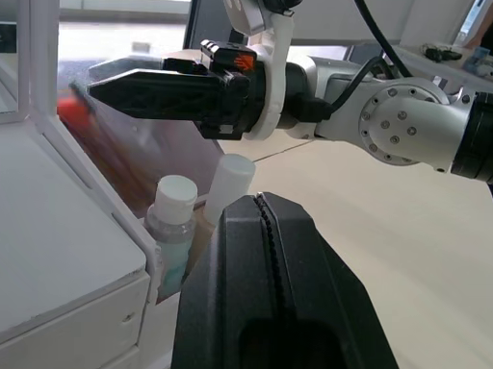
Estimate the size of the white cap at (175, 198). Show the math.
True size ≈ 2.7 cm
Edge pixels: (170, 224), (180, 176)
Size in pixels = √((180 − 170)² + (224 − 176)²) = 49 px
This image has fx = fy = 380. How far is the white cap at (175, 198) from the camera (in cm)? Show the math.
Depth = focal length × true size ÷ size in pixels = 380 × 2.7 ÷ 49 = 20.9 cm
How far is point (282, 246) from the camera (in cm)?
7.0
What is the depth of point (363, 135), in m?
0.26
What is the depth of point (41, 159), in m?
0.19
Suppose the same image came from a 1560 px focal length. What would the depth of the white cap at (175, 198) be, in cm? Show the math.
Depth = focal length × true size ÷ size in pixels = 1560 × 2.7 ÷ 49 = 86.0 cm
